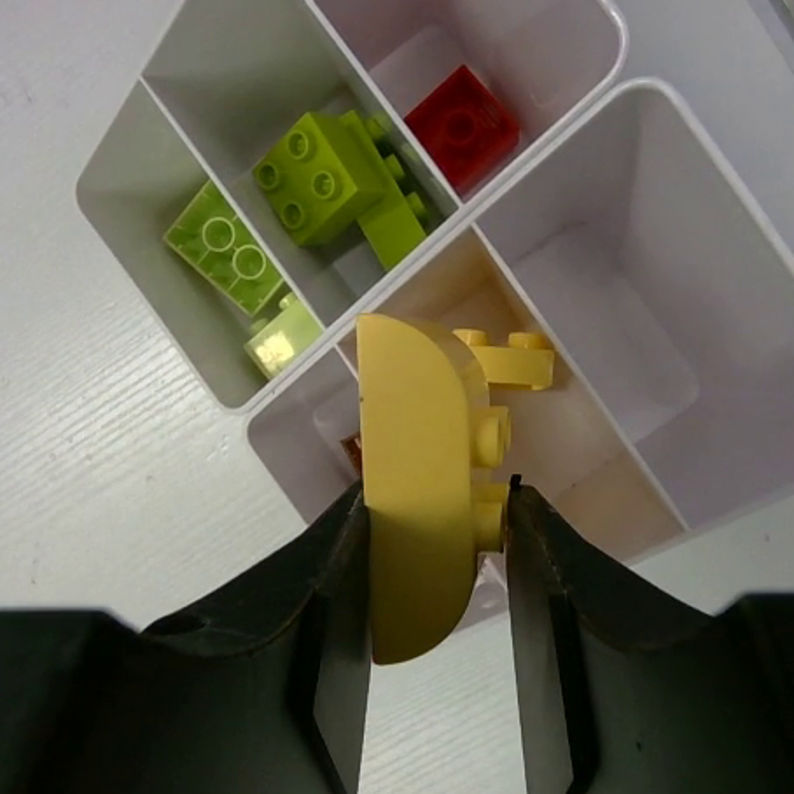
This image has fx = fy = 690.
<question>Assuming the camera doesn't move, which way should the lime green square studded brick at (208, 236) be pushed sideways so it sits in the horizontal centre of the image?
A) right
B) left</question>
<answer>A</answer>
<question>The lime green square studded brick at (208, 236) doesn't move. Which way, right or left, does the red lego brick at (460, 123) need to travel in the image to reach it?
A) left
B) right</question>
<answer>A</answer>
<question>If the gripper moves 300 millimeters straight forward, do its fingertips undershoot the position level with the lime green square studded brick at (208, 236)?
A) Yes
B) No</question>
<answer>B</answer>
